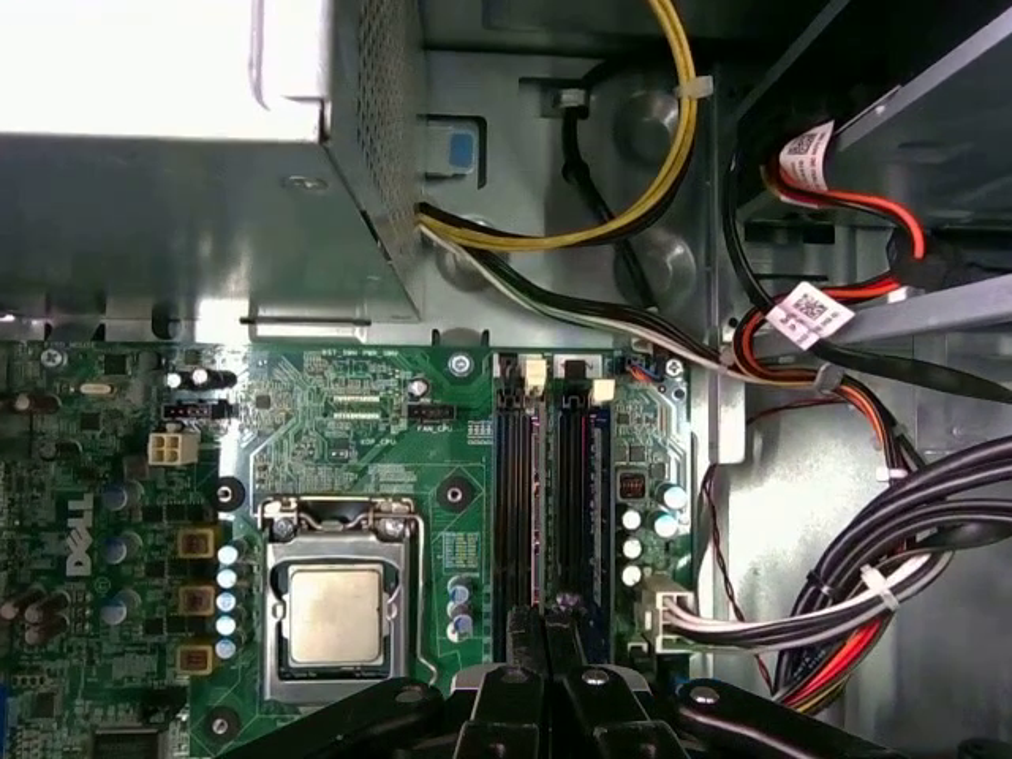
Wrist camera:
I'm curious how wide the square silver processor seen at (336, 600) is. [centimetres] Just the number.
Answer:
3.0
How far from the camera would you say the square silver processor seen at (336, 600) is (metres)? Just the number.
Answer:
0.201
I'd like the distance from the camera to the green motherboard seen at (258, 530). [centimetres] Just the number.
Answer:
20.4
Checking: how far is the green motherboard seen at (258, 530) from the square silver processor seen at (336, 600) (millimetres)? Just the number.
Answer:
34
